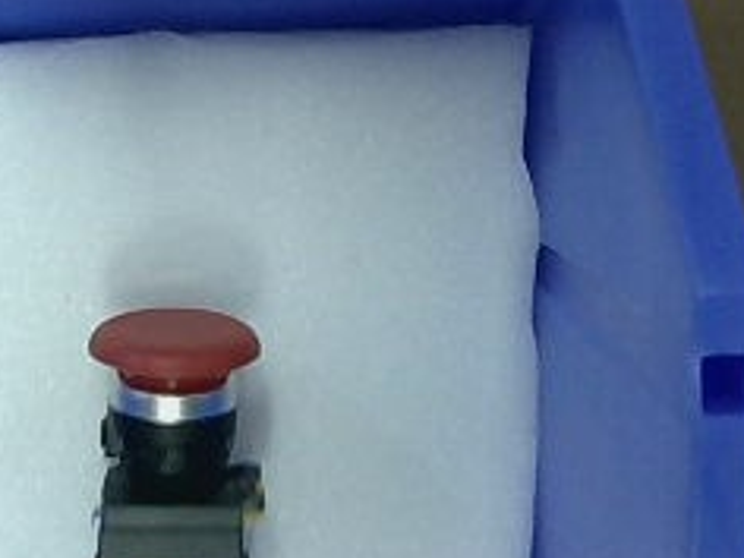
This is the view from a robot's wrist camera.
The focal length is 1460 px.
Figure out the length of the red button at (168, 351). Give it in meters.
0.037 m.

